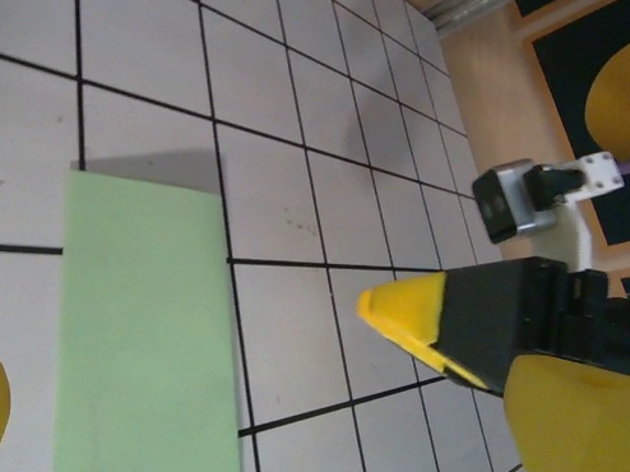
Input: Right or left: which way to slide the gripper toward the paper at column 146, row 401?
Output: Left
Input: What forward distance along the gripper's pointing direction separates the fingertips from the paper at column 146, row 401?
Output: 4.3 in
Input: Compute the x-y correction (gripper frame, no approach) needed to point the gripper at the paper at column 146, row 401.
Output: Left 2.1 in, down 5.1 in
